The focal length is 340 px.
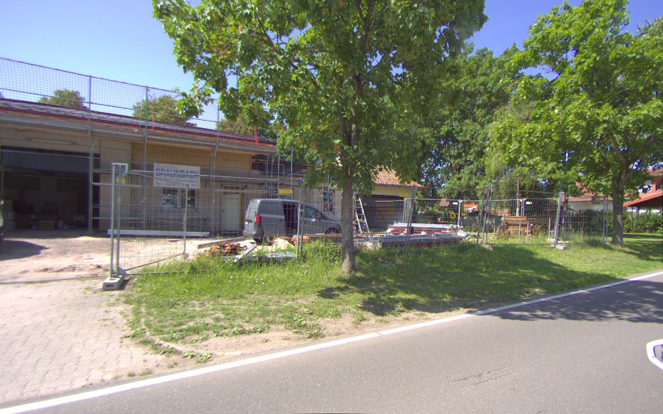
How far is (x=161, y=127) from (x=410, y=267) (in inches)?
523

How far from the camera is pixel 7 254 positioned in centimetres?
882

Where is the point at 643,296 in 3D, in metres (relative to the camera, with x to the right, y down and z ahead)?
(5.94, 1.61, 6.52)

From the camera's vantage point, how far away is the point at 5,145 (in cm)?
1565

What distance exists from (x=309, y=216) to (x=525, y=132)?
9.04m

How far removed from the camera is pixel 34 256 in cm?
878

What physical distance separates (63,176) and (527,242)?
99.5 ft

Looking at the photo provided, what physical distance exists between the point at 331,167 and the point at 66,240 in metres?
9.31

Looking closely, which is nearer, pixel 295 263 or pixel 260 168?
pixel 295 263

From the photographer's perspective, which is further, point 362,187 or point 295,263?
point 295,263

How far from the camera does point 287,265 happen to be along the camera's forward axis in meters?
7.26

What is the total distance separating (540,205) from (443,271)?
3806 centimetres

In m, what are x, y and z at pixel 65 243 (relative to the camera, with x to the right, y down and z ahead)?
(-8.21, 0.99, 10.38)

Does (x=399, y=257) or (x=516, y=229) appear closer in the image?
(x=399, y=257)

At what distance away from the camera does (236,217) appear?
20009mm

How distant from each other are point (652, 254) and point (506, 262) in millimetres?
7885

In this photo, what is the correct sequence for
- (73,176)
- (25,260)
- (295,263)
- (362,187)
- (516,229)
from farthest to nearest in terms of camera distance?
(73,176), (516,229), (25,260), (295,263), (362,187)

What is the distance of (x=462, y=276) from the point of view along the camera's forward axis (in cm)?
770

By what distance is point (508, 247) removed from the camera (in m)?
11.0

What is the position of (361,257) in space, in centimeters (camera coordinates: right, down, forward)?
(67, 113, 825)

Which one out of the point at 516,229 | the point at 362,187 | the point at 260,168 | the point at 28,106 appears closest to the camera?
the point at 362,187

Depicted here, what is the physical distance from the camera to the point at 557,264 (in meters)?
9.73

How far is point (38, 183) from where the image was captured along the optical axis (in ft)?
80.7
